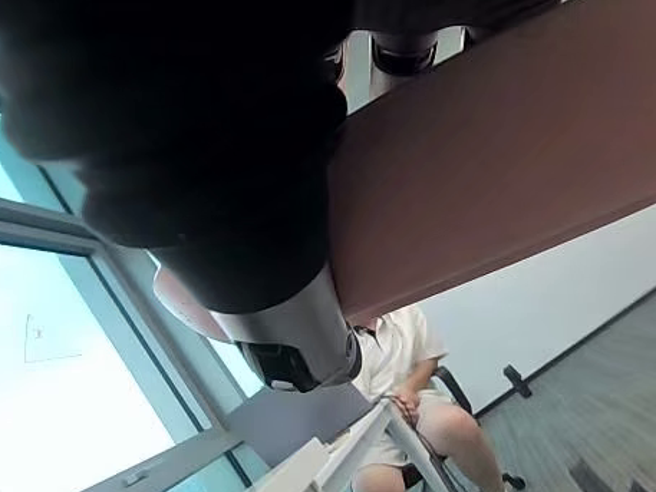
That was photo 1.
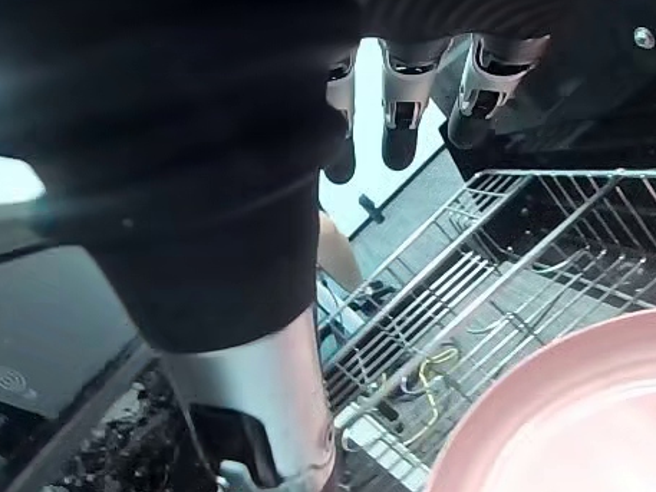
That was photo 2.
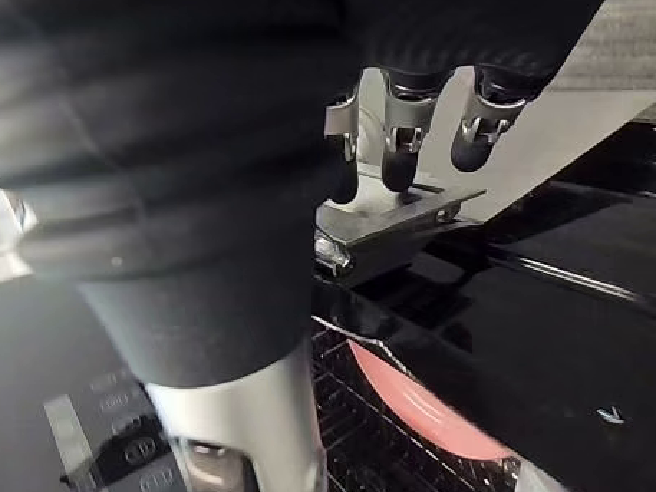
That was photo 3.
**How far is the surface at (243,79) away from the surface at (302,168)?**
approx 1.5 centimetres

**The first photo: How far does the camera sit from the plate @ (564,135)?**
It's 8.5 centimetres away.

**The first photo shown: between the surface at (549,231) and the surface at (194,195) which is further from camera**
The surface at (549,231) is the more distant one.

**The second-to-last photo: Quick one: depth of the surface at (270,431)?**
The surface at (270,431) sits about 7.9 centimetres away.

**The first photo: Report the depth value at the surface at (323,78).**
The depth is 6.7 centimetres.

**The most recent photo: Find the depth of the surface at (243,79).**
The depth is 5.0 centimetres.

